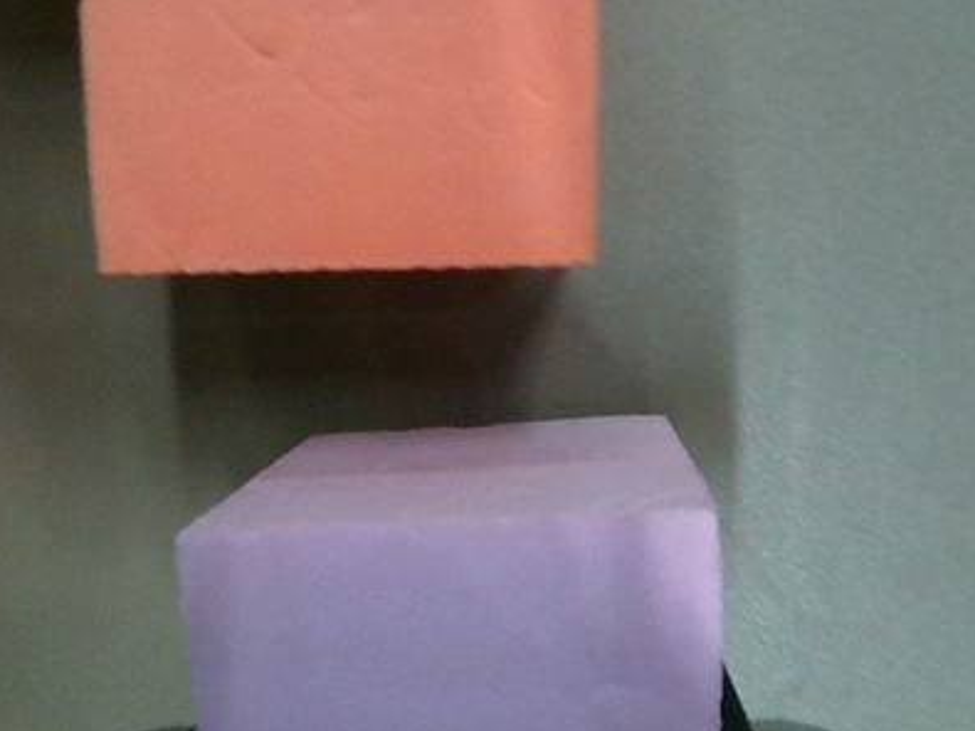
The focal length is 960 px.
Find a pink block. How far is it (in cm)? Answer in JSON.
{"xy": [455, 628], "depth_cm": 10.9}
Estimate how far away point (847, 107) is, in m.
0.169
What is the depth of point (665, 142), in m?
0.169
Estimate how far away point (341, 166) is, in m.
0.111
